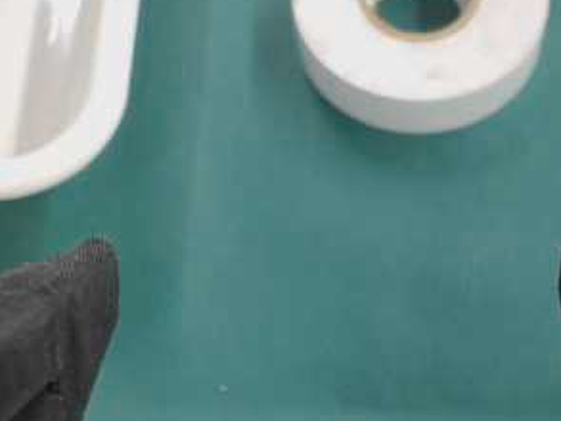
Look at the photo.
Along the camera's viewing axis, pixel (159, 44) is 15.1in out.
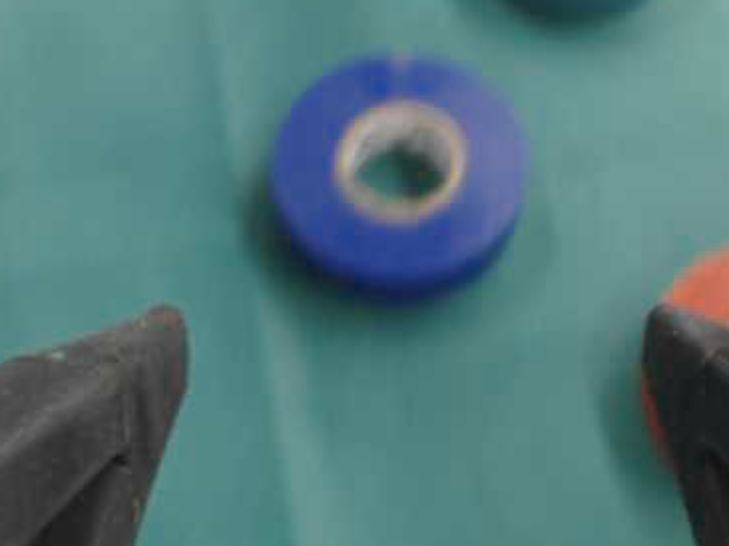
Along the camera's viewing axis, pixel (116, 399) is 5.4in out.
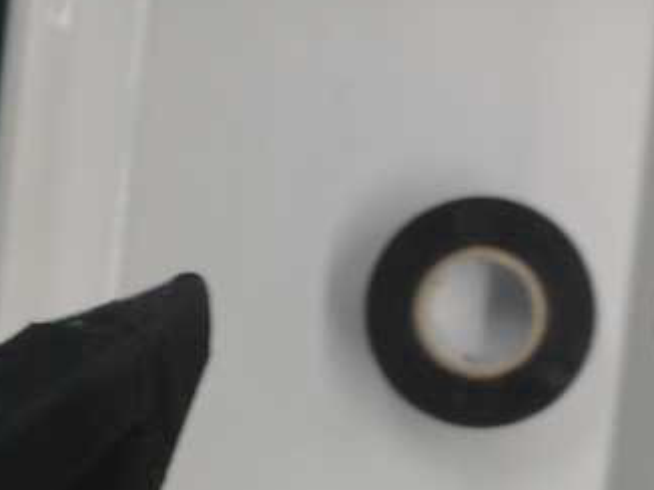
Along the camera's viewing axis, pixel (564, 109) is 15.0in out.
